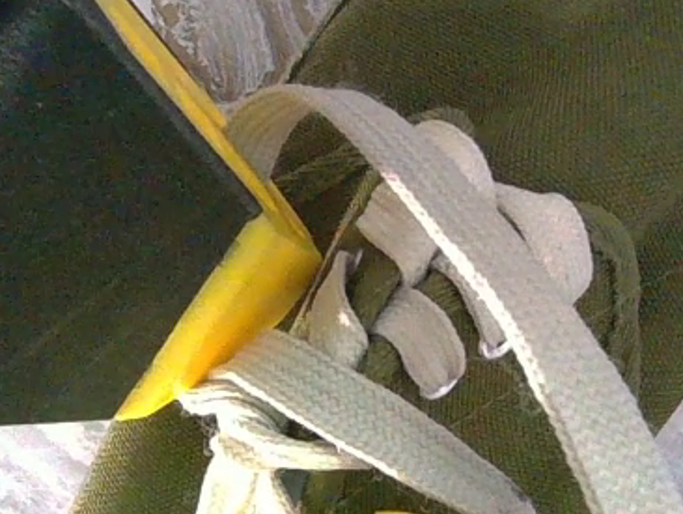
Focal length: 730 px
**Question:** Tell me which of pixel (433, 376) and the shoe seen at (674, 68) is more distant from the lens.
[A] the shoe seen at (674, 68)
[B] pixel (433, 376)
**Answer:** [A] the shoe seen at (674, 68)

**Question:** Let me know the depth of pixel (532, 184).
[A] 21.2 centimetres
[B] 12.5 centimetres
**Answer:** [B] 12.5 centimetres

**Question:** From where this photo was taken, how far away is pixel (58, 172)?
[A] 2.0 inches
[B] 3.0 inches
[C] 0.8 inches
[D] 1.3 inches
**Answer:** [B] 3.0 inches

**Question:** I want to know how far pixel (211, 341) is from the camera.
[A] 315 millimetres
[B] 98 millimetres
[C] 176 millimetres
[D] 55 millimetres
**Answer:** [B] 98 millimetres

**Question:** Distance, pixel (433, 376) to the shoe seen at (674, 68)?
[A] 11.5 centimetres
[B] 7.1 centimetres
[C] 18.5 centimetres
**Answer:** [B] 7.1 centimetres

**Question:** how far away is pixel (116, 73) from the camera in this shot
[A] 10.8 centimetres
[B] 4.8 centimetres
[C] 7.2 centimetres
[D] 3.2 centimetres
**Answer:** [C] 7.2 centimetres

